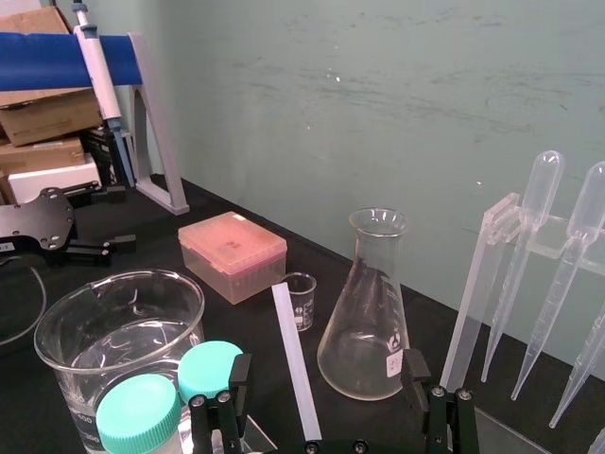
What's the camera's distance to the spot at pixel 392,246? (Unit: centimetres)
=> 26.8cm
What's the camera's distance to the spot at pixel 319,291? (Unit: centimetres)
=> 45.1cm
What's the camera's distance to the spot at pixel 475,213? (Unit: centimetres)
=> 63.4cm
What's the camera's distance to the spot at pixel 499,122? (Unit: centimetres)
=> 56.0cm
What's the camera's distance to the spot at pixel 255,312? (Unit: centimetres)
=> 40.9cm
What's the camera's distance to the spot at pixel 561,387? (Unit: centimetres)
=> 32.4cm
